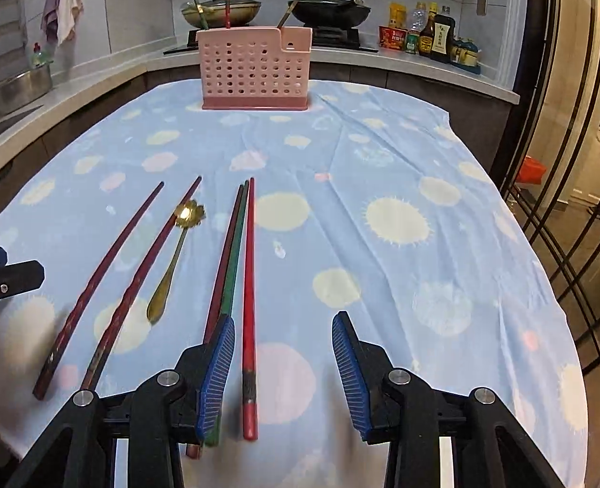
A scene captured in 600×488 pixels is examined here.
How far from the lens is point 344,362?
9.8 cm

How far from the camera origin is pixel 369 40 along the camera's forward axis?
3.764ft

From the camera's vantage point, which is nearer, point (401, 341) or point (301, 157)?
point (401, 341)

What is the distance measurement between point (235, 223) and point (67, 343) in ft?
0.55

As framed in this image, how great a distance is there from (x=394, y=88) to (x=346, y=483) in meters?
1.00

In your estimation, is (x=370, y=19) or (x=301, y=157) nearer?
(x=301, y=157)

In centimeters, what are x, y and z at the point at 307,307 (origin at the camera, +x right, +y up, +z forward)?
(0.5, -4.1, 19.0)

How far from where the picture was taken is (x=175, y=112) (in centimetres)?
45.0

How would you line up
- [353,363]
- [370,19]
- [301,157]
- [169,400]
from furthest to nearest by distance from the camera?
1. [370,19]
2. [301,157]
3. [353,363]
4. [169,400]

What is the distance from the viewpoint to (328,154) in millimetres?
344

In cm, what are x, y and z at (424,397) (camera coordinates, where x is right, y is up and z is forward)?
(3.5, -4.2, 6.8)

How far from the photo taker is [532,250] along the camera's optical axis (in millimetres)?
254

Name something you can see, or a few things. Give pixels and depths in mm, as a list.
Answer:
- gold flower-bowled spoon (171, 262): 210 mm
- pink perforated plastic holder (254, 68): 419 mm

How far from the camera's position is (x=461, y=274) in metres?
0.22

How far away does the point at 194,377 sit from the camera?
0.08 meters

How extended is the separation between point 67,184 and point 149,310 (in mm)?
259

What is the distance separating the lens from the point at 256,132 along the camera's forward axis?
1.262ft

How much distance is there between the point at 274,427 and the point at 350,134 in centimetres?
37.5
